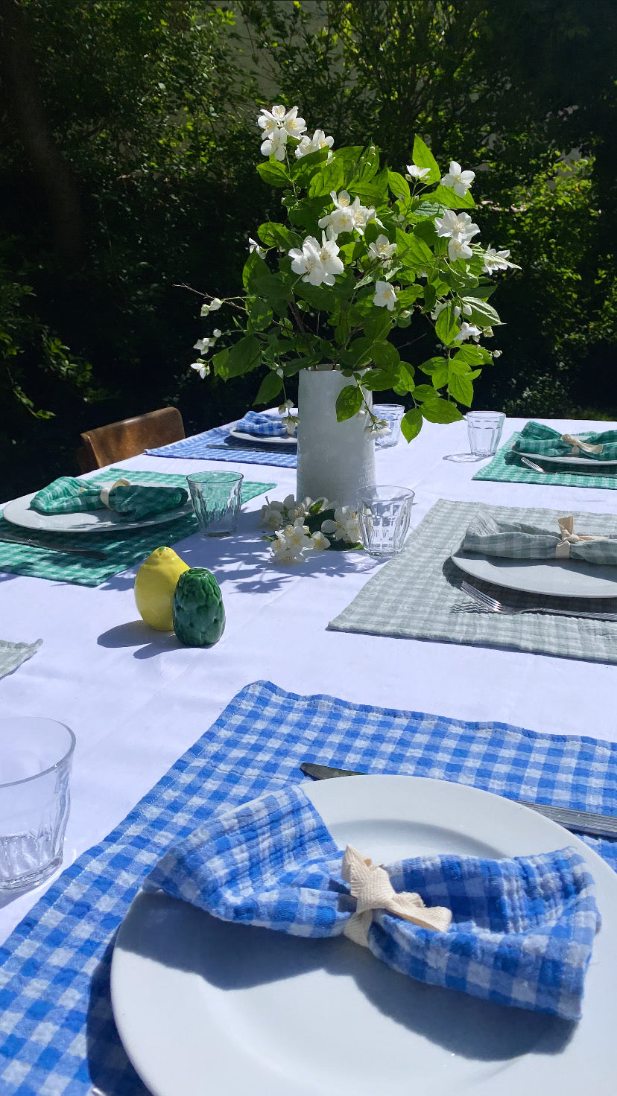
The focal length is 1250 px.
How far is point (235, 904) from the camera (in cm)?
93.9
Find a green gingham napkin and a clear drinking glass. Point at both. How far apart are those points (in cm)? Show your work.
Green gingham napkin: pixel (112, 499), depth ≈ 175.0 cm
Clear drinking glass: pixel (384, 518), depth ≈ 159.4 cm
Offset in the image plane ≈ 37.2 cm
Depth offset = 175.0 - 159.4 = 15.6 cm
Distance = √(offset in the image plane² + depth offset²) = √(37.2² + 15.6²) = 40.3 cm
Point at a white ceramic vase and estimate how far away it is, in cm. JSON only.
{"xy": [331, 441], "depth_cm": 170.3}
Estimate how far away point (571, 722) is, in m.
1.196
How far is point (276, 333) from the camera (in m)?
1.677
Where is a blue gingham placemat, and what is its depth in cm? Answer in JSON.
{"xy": [226, 450], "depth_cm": 225.0}
